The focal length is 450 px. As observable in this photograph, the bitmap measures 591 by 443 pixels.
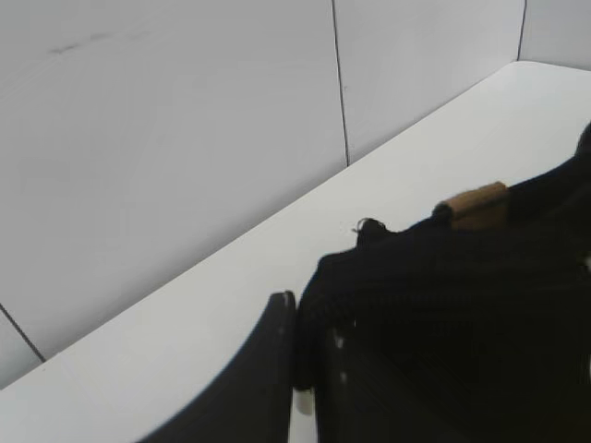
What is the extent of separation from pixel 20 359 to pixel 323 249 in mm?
279

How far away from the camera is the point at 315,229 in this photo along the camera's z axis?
0.469 meters

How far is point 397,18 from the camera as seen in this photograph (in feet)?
1.728

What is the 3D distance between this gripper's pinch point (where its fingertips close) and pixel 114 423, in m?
0.278

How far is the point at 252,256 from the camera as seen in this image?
1.479 feet

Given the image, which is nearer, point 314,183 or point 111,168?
point 111,168

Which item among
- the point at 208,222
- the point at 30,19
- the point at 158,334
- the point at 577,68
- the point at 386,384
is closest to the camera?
the point at 386,384

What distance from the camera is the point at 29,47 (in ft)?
1.003

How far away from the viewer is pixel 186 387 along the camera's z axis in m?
0.345

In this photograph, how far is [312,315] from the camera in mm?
101

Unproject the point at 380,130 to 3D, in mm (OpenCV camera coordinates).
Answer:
(110, -98, 587)

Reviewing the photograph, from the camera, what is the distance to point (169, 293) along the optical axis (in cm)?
42.7

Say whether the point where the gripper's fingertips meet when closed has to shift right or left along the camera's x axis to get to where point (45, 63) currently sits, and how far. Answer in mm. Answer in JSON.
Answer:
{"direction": "left", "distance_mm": 174}

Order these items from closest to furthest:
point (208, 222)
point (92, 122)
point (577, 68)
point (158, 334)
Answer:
1. point (92, 122)
2. point (158, 334)
3. point (208, 222)
4. point (577, 68)

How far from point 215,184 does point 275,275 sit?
0.357ft

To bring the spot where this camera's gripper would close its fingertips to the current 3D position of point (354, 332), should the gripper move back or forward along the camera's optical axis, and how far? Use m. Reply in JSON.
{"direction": "back", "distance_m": 0.025}

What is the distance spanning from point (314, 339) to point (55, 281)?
351 millimetres

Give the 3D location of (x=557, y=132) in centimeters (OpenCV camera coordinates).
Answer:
(31.1, -8.8, 54.6)

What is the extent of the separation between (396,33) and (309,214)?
239mm

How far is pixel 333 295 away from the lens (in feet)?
0.345

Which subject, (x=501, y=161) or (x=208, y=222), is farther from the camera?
(x=501, y=161)

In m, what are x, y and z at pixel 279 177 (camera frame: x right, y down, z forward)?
(-0.018, -0.032, 0.503)

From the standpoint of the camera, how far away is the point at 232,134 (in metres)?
0.440

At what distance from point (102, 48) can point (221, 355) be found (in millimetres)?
250

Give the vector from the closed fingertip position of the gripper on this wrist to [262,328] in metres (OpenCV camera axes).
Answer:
(-0.009, -0.006, -0.024)

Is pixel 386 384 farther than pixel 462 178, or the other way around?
pixel 462 178

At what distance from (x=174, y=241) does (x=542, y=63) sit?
619mm
